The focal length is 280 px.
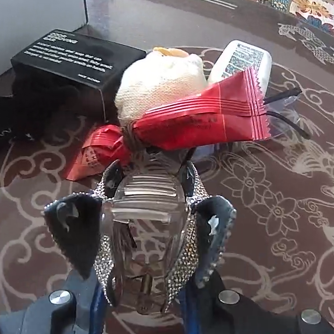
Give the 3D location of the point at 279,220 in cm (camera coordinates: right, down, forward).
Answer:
(7.3, 3.4, 16.5)

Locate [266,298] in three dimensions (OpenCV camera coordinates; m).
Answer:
(0.058, 0.073, 0.136)

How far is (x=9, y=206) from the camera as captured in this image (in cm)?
15.5

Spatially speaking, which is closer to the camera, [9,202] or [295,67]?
[9,202]

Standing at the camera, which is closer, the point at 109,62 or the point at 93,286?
the point at 93,286

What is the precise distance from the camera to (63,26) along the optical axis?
267 millimetres

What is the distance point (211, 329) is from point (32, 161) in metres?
0.16

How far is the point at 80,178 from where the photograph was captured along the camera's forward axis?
17.1 centimetres

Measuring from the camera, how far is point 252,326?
0.07 m

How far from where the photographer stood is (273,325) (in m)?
0.07

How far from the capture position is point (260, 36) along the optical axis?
0.31 metres

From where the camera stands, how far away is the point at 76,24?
28.1cm

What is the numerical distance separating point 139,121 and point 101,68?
0.07 m

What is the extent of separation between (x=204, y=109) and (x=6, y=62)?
221 millimetres

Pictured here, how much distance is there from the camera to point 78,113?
0.660 feet

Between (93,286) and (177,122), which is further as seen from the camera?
(177,122)

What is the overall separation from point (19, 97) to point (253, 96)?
0.15 metres
